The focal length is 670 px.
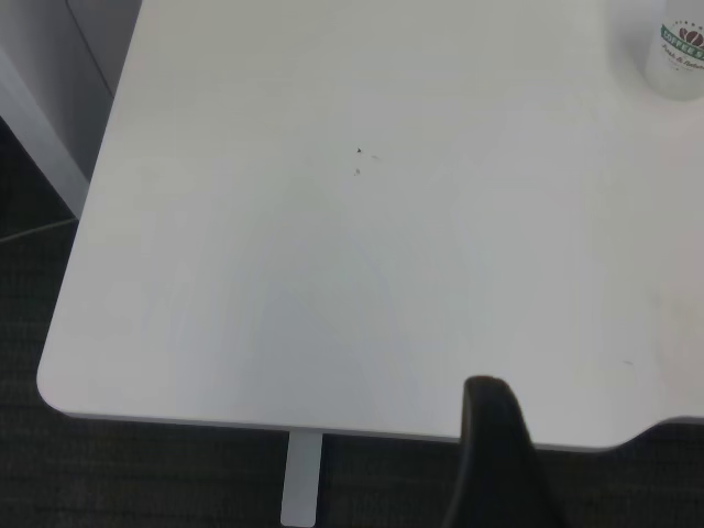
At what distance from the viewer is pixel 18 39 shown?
1.764ft

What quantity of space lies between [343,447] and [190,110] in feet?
2.565

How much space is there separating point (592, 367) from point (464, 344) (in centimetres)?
9.1

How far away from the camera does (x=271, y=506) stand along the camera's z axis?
3.850 feet

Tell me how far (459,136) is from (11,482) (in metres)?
1.063

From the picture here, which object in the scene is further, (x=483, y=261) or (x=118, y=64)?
(x=118, y=64)

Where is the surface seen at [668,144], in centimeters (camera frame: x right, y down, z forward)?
(25.8, -10.7, 57.0)

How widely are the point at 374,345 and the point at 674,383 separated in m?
0.213

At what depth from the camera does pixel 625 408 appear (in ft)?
1.553

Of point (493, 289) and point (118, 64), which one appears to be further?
point (118, 64)

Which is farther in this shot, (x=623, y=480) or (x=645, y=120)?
(x=623, y=480)

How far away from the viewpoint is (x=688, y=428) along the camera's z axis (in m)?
1.208

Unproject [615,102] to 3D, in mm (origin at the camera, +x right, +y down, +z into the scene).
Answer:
(222, -147, 590)

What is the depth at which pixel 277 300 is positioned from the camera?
514mm

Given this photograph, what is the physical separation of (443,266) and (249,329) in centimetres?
15.7

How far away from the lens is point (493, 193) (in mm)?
552

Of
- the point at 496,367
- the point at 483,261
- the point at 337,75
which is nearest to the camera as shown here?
the point at 496,367

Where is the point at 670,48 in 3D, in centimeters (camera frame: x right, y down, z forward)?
(25.6, -18.4, 56.1)

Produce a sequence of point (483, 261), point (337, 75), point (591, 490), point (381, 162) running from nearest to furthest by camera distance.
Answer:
point (483, 261) → point (381, 162) → point (337, 75) → point (591, 490)

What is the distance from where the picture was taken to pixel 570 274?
519 millimetres

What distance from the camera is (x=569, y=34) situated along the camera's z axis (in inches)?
24.60

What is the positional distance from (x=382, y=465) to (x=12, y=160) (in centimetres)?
106.9

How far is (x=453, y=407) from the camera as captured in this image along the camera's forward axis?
475 millimetres
